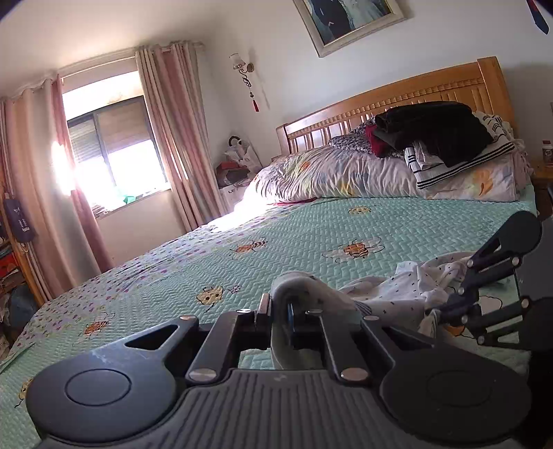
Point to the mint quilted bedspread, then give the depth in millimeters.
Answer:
[294,235], 836 millimeters

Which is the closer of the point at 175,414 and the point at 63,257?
the point at 175,414

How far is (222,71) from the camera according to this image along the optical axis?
234.6 centimetres

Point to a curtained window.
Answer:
[114, 148]

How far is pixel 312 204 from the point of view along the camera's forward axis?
47.04 inches

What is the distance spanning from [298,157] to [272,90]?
0.952 meters

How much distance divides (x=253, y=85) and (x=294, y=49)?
0.628 m

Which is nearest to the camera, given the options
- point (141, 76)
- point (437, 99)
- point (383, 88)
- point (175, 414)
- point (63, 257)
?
point (175, 414)

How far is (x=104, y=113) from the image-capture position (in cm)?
242.7

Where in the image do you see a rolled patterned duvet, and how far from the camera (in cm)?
(331, 176), 110.2 cm

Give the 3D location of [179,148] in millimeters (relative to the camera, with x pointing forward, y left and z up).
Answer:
(2338, 997, 903)

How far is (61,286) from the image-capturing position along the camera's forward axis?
5.250ft

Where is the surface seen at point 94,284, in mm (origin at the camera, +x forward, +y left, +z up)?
(1136, 1014, -248)

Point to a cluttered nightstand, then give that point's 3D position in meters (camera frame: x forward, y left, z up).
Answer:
(238,162), at (2.550, 0.418, 0.788)

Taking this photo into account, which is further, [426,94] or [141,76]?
[141,76]

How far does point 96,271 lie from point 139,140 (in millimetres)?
1751

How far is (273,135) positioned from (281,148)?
262mm

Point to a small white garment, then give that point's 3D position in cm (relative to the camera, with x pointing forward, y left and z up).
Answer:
[397,294], at (31.5, -15.7, -7.3)

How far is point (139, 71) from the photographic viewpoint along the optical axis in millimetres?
1960

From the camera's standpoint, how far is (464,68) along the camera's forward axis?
790mm

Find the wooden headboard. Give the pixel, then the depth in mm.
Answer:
[397, 100], 1171 mm

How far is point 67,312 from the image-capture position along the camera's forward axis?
2.712 ft

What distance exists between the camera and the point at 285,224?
100.4 centimetres
